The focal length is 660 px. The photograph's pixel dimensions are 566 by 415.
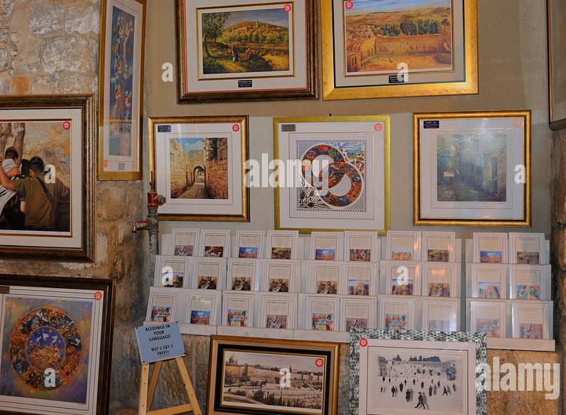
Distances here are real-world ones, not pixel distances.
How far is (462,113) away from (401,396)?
1.68 metres

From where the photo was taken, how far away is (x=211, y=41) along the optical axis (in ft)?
14.2

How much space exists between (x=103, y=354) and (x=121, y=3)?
2.15 m

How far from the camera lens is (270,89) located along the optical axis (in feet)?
13.9

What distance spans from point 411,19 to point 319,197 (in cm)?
122

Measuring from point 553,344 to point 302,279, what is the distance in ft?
4.69

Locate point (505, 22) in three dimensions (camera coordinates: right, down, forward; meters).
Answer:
(1.31, -1.10, 3.92)

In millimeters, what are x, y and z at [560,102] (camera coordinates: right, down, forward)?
(1502, -565, 3573)

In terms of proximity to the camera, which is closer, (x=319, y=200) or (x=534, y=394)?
(x=534, y=394)

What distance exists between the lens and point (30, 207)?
4031 mm

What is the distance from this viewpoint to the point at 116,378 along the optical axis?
161 inches

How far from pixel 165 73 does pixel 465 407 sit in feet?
9.18

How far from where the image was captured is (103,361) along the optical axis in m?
3.72

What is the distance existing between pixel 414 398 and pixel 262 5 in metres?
2.56

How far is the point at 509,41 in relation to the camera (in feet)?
12.8

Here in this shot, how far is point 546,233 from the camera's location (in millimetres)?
3898

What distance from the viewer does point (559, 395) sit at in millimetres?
3512

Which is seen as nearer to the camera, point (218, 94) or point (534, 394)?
point (534, 394)

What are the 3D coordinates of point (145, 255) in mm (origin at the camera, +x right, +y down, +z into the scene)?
(-935, 328, 4502)

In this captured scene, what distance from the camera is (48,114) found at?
3971 mm
